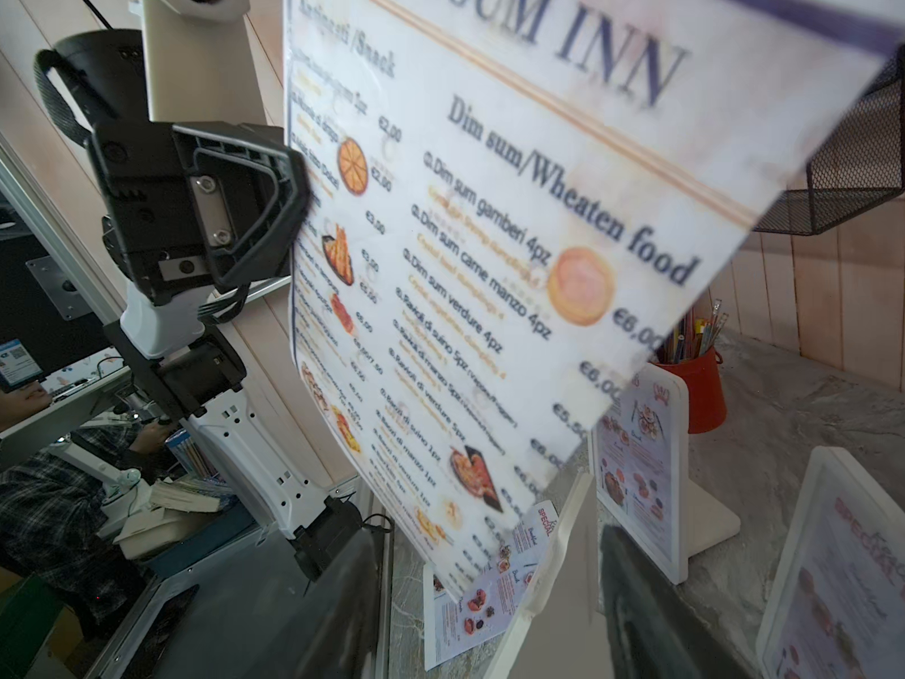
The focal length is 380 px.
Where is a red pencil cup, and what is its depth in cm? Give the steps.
Pixel: (696, 370)
Edges: (689, 360), (710, 430)
Apparent size = √((710 − 689)² + (430 − 360)²) = 73 px
Real size ≈ 11.1 cm
Distance from the camera = focal length × real size ÷ apparent size = 380 × 11.1 ÷ 73 = 57.8 cm
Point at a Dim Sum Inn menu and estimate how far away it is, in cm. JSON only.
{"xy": [553, 153], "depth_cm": 7.5}
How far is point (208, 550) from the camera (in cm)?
83.7
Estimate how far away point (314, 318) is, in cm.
17.0
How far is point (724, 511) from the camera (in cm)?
44.7
